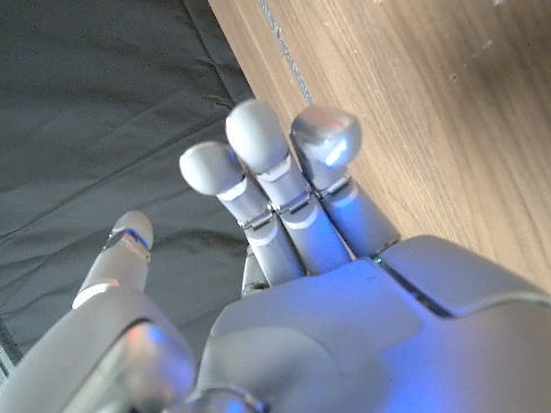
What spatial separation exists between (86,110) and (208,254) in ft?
1.449

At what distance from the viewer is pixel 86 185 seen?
0.607 meters

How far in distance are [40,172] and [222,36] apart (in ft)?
1.784

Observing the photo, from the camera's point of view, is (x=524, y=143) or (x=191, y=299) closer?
(x=524, y=143)

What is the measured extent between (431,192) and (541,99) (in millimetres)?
98

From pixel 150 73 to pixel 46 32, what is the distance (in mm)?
258

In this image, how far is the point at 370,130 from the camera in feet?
0.827

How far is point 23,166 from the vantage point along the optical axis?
586 mm

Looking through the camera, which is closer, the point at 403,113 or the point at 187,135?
the point at 403,113

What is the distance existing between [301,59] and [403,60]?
0.160m

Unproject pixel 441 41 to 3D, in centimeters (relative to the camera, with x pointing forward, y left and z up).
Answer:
(15.4, -9.2, 8.5)

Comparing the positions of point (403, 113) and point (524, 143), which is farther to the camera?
point (403, 113)

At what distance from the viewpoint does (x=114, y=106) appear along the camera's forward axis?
23.71 inches

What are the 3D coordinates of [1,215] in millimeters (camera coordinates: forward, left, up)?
(588, 688, -20)

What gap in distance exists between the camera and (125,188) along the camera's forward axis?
619mm

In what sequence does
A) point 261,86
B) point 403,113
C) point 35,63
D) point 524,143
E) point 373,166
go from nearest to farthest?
point 524,143
point 403,113
point 373,166
point 261,86
point 35,63

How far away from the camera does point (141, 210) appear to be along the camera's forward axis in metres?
0.629

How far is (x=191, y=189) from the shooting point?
63.9 cm

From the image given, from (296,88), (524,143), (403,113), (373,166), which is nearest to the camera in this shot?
(524,143)

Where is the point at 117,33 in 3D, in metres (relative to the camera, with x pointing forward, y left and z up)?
(0.595, 0.381, 0.381)

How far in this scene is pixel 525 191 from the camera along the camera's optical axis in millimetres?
151

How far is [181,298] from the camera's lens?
66.4cm

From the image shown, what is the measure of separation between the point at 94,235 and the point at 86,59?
0.398 m
